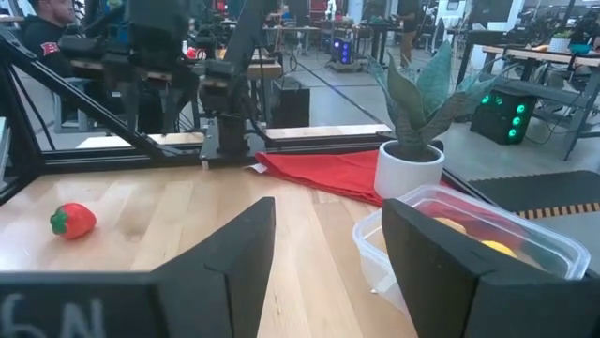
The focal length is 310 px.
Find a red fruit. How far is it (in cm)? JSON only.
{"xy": [73, 219], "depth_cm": 37.9}
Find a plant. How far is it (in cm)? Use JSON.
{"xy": [424, 109], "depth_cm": 42.1}
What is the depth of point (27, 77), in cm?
50.5
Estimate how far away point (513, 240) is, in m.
0.336
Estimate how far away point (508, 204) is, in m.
1.965
